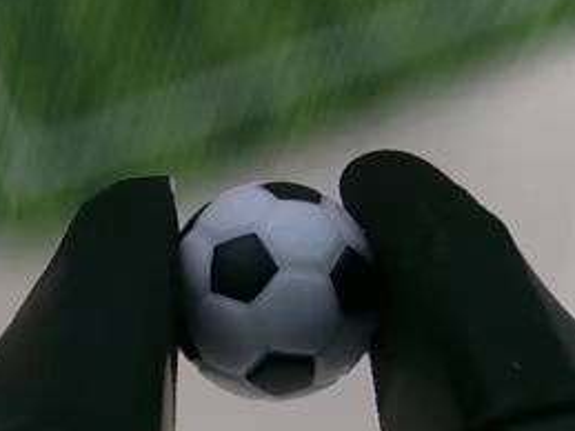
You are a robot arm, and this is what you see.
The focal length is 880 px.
Need depth of the soccer ball at 274,285 from the camera. Report lengths in cm.
8.2
Could you estimate how far the spot at pixel 434,269 is from the camera in cm?
7.6
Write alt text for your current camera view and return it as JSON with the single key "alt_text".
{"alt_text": "A small black and white soccer ball between two dark gripper fingers, with a blurred green and beige background."}
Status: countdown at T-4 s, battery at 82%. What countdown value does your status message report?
T-4 s
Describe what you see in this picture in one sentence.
A toy-like black and white soccer ball sits between my two black gripper fingers, above a blurred green and beige background.
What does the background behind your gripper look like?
It is a blurry green area with a faint pale stripe, next to a plain light beige surface.
What's the distance between the spot at pixel 451,38 and the soccer ball at 274,285 in cm?
9.3
